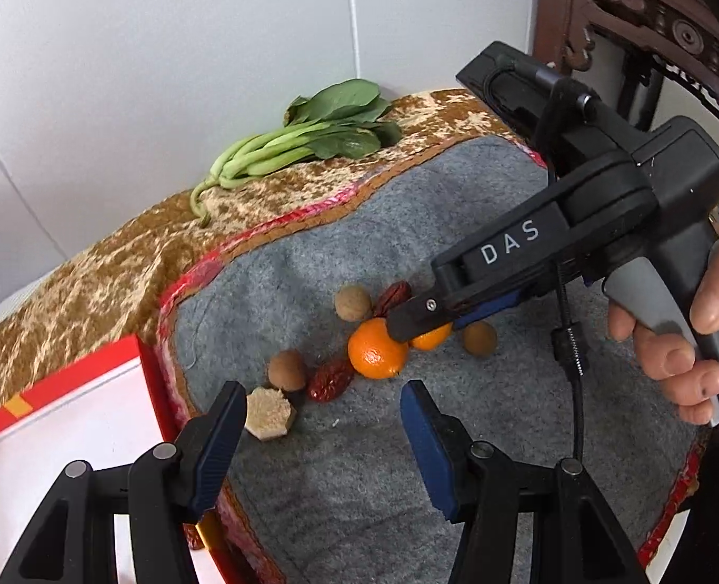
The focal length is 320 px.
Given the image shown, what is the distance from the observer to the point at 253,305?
20.3 centimetres

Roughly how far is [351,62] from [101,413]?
0.413 meters

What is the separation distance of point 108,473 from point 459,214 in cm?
26.6

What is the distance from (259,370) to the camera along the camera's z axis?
0.184 m

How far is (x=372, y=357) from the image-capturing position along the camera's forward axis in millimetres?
171

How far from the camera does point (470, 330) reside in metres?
0.190

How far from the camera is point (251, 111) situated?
0.287 metres

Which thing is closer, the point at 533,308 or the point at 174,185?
the point at 533,308

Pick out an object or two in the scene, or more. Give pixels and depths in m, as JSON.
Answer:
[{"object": "grey felt mat", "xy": [445, 231], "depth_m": 0.238}]

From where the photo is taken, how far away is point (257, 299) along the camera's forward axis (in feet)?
0.672

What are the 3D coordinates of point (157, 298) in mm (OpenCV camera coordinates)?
(-148, 4, 207)

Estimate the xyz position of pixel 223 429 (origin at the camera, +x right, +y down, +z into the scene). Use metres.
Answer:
(-0.040, 0.041, 0.084)

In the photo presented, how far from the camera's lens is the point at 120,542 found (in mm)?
106

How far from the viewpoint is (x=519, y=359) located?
18.3 cm

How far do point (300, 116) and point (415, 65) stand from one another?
18.6cm

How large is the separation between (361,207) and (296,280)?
0.291 feet

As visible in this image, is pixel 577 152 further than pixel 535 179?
No

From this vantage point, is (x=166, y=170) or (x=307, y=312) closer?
(x=307, y=312)
